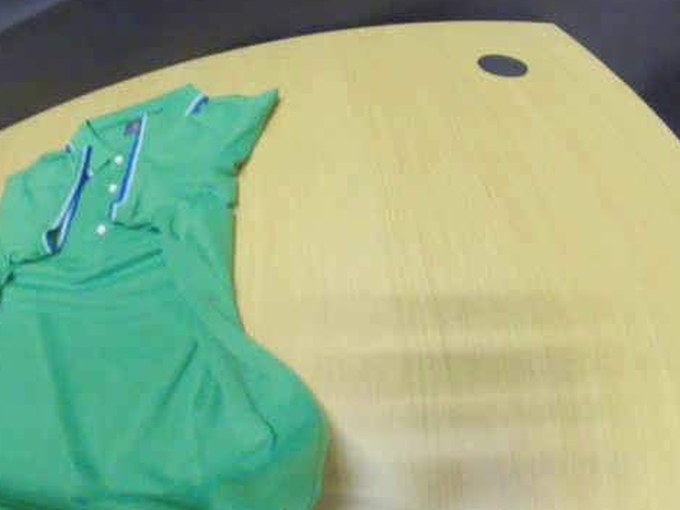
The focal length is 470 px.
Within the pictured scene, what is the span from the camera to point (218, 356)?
265mm

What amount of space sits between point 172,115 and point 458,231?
13.02 inches

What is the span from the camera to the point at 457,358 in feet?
0.835

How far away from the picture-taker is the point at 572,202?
316mm

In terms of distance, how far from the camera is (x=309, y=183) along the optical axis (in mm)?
361

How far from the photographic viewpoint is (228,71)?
51.5 centimetres

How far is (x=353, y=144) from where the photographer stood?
384mm

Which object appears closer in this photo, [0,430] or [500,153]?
[0,430]

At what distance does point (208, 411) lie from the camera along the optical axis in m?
0.246

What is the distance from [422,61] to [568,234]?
0.933 feet

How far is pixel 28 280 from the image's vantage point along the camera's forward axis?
335mm

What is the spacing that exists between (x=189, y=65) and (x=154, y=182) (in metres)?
0.277

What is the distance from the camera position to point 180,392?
0.256m

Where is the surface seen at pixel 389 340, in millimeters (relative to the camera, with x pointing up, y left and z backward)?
(-56, -30, -267)

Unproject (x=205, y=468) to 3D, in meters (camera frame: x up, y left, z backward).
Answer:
(-0.134, 0.073, -0.224)

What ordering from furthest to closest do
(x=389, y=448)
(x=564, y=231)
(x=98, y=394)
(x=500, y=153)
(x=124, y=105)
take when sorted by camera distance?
(x=124, y=105) > (x=500, y=153) > (x=564, y=231) > (x=98, y=394) > (x=389, y=448)

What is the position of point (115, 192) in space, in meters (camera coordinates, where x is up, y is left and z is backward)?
(0.073, 0.202, -0.389)

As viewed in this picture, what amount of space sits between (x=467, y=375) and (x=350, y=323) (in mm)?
79

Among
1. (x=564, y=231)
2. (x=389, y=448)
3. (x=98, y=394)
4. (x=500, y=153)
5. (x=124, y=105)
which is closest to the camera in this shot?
(x=389, y=448)

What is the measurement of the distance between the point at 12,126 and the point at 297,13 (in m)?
0.476

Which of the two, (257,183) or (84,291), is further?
(257,183)

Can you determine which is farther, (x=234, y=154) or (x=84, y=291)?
(x=234, y=154)

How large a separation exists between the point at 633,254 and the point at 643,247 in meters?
0.014
